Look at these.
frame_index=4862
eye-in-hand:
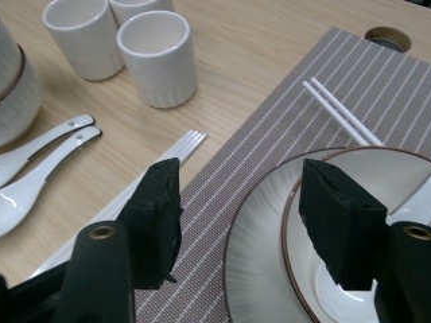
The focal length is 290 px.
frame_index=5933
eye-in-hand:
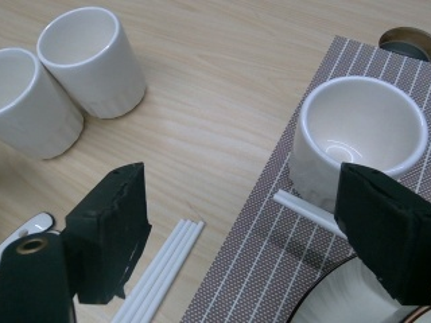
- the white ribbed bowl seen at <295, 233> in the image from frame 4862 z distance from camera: 170 mm.
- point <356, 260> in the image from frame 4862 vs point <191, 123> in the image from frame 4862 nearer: Point <356, 260> in the image from frame 4862.
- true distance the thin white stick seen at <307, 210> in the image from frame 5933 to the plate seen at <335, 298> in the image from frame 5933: 52 mm.
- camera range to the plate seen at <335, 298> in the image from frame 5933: 165 mm.
